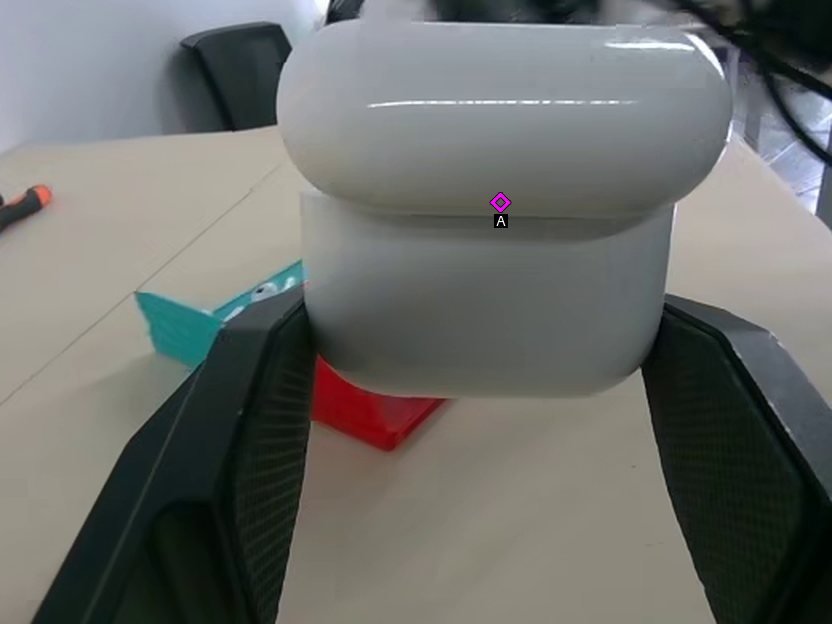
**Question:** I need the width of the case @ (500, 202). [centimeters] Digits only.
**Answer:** 4.8

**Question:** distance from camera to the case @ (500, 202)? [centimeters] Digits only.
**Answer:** 7.4

